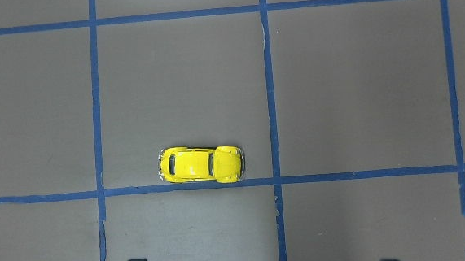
The length of the car is about 0.110 m.
The car measures 0.040 m across.
The distance between the lens and the car is 0.476 m.
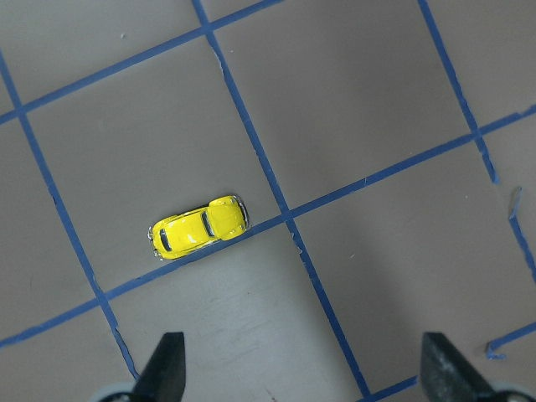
The distance between the lens and the car is 0.419 m.
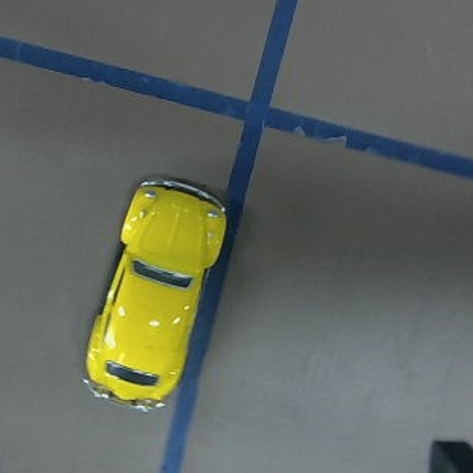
The distance between the lens and the car is 0.317 m.
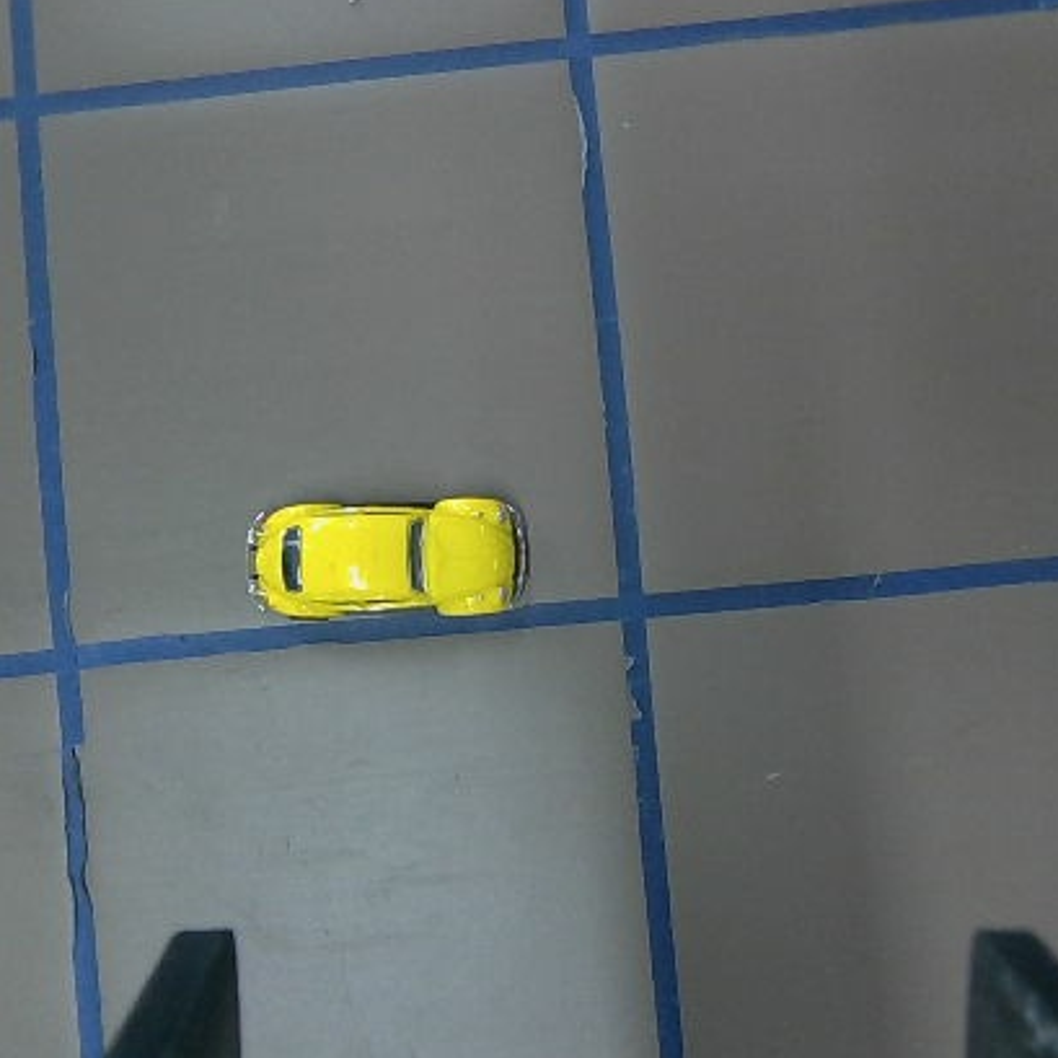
The distance between the lens and the car is 0.468 m.
